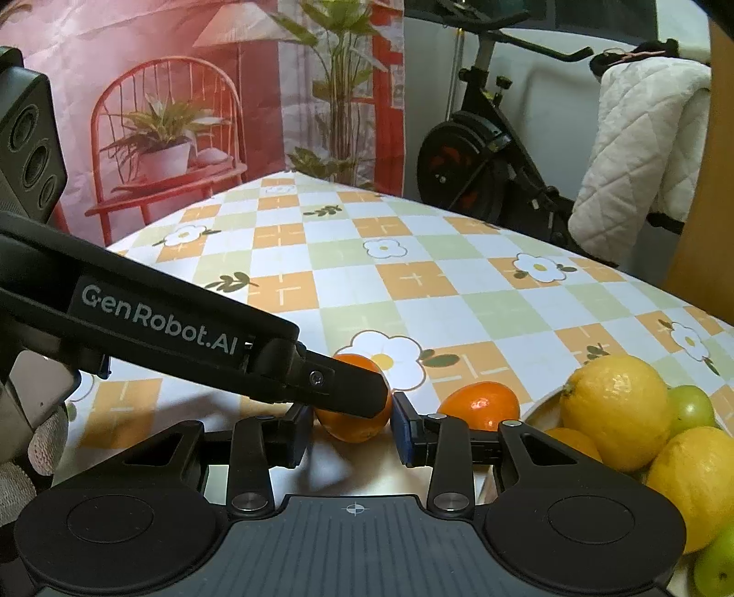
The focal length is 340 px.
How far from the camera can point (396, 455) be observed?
16.0cm

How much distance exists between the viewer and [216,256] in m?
0.321

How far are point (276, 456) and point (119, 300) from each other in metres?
0.063

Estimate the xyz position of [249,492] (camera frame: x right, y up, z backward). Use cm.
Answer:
(-2.1, -3.4, -6.1)

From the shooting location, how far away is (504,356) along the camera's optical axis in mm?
210

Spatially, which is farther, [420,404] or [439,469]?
[420,404]

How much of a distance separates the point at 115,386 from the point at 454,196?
1227mm

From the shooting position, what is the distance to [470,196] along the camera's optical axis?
43.86 inches

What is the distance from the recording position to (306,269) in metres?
0.296

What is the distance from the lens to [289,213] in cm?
40.0

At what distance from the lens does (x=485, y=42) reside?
0.775m

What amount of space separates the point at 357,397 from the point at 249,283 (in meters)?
0.193

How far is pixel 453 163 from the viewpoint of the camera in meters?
1.115

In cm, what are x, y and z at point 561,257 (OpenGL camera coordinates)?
(22.7, 7.1, -32.2)

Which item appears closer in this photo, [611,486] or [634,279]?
[611,486]

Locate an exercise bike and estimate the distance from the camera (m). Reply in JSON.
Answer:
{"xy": [486, 152], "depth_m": 0.945}

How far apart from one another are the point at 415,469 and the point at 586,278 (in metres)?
0.274

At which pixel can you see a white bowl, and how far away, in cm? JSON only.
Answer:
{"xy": [544, 409], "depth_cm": 14.6}

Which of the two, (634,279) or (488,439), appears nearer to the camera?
(488,439)
